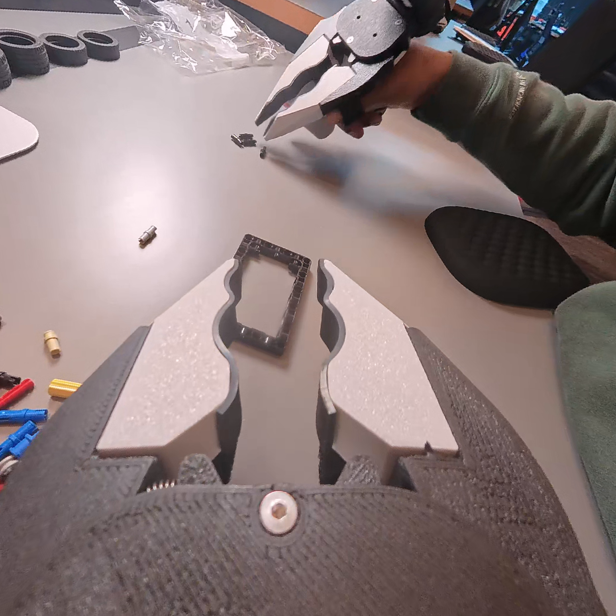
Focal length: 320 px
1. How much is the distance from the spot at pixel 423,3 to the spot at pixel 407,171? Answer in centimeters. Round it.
About 18 cm.
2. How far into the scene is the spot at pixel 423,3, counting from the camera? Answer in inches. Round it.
About 11 in.
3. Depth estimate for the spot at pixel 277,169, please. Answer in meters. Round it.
About 0.33 m.
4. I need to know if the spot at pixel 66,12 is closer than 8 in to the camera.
No.
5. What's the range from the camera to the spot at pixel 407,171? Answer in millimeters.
About 431 mm.
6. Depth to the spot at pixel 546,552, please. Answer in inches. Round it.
About 2 in.
